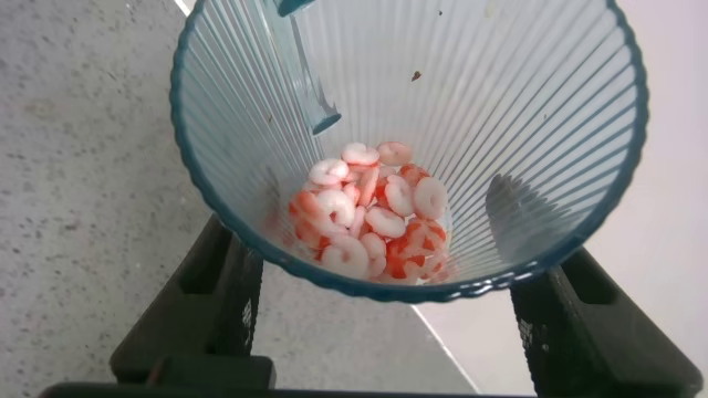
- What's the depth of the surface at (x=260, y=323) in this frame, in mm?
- 305mm
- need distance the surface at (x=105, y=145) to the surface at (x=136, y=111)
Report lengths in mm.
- 35mm
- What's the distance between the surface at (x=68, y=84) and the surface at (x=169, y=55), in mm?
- 79mm
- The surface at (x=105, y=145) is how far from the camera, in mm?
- 233mm
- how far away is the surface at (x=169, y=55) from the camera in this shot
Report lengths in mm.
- 279mm
